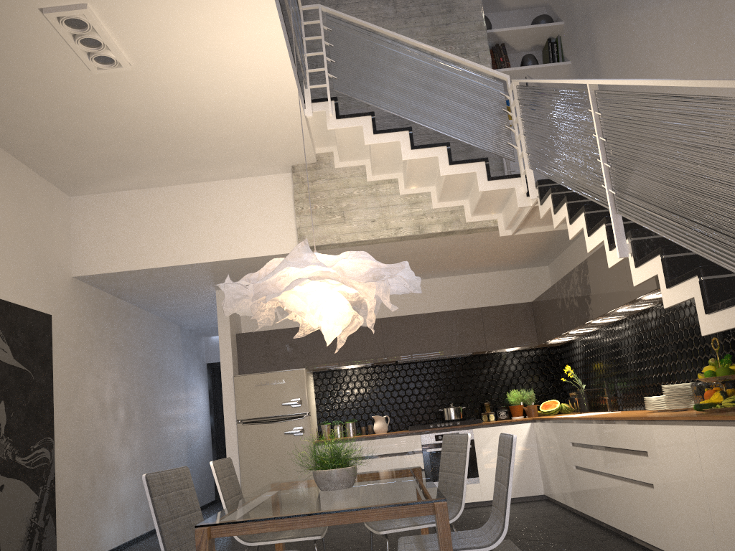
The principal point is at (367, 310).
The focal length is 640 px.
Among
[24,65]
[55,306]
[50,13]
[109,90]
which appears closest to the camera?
[50,13]

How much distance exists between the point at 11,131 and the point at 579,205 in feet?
14.1

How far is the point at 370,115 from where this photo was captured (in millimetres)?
5287

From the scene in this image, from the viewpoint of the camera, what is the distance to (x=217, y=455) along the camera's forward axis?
414 inches

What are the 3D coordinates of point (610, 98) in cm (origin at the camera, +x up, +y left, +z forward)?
(108, -124, 323)

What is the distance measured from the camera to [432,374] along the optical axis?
7799 mm

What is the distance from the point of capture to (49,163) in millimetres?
5565

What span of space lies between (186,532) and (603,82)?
3065 mm

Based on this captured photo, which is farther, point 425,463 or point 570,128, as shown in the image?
point 425,463

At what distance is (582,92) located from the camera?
11.8 ft

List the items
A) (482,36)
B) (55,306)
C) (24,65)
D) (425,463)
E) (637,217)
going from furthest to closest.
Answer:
(425,463) → (482,36) → (55,306) → (24,65) → (637,217)

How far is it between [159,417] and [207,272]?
260 cm

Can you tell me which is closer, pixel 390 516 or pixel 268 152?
pixel 390 516

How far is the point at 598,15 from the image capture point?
560 centimetres

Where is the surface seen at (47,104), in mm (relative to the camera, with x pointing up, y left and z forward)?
(1498, 2328, 4617)

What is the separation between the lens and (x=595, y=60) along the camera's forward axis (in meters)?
5.79

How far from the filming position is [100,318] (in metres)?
6.72

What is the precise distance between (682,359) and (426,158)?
251cm

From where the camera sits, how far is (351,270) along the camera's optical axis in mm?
3284

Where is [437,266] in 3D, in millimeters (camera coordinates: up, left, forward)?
(511, -814, 7395)

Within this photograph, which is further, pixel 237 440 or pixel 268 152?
pixel 237 440

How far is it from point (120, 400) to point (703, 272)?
20.1 ft

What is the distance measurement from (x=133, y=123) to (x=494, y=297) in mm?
4703
